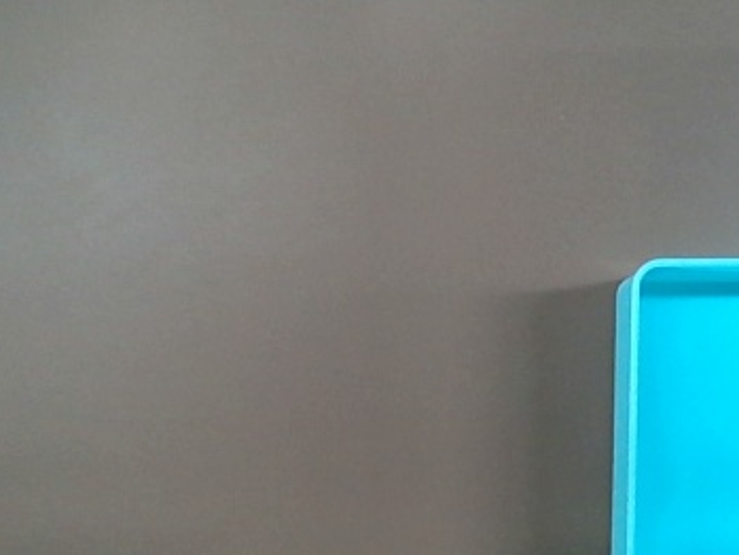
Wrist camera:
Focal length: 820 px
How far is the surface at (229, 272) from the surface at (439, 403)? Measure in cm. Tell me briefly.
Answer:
Going straight from the surface at (229, 272) to the surface at (439, 403) covers 16.2 cm.
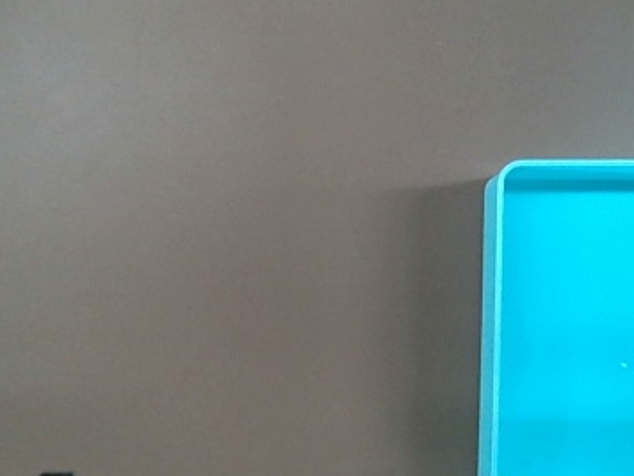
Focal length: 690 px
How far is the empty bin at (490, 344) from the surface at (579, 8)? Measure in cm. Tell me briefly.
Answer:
Going straight from the empty bin at (490, 344) to the surface at (579, 8) covers 26.3 cm.
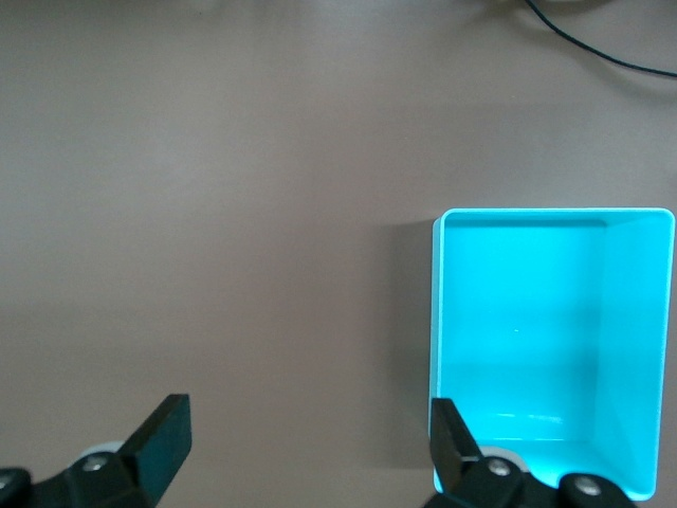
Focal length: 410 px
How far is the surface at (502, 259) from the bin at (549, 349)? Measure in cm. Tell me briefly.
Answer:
Going straight from the surface at (502, 259) to the bin at (549, 349) covers 13.7 cm.
